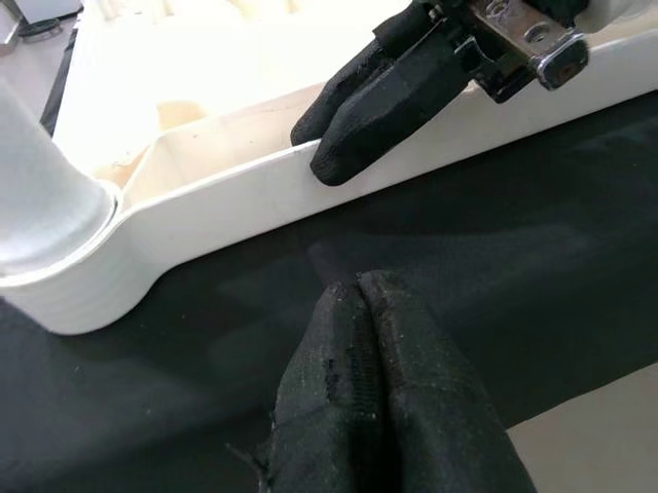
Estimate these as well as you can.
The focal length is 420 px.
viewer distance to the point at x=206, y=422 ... 166 millimeters
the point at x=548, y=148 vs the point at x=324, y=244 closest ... the point at x=324, y=244
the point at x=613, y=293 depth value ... 200 millimeters
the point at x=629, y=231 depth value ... 198 millimeters
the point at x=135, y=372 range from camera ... 177 millimeters
